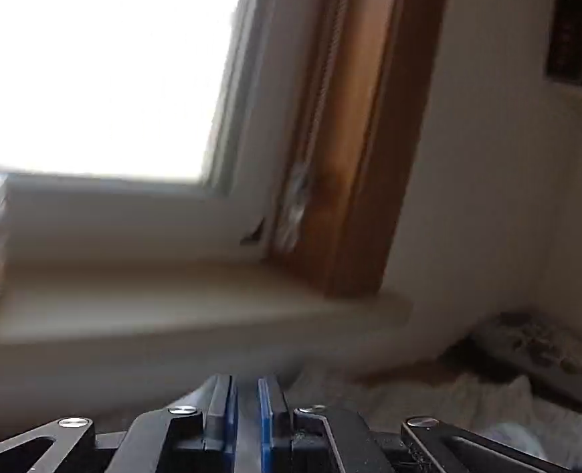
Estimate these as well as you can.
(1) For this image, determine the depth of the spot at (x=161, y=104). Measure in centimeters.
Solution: roughly 46.9 centimeters
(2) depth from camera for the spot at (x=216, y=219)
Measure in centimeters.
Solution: roughly 51.2 centimeters
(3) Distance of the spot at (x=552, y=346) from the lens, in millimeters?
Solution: roughly 721 millimeters
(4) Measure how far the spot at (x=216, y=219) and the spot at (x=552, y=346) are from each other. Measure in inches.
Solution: roughly 22.6 inches
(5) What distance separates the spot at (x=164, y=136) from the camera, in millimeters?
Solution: roughly 481 millimeters
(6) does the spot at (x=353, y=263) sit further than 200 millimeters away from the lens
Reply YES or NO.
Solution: YES
